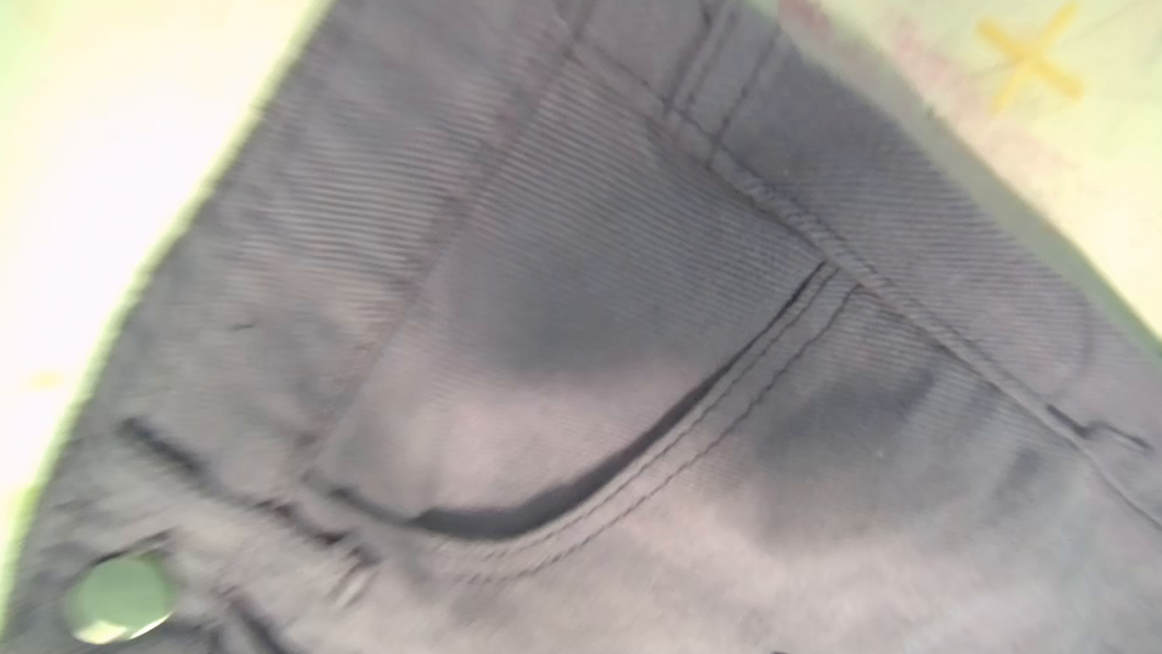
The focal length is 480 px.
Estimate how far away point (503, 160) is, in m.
0.098
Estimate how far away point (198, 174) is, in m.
0.102
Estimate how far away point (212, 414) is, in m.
0.117
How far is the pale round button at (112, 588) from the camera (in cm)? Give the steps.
True span ≈ 2.2 cm
Edges: (101, 563), (135, 637)
Span in pixels = √((135 − 101)² + (637 − 563)²) = 81 px
Distance = focal length × true span / span in pixels = 480 × 2.2 / 81 = 13.0 cm
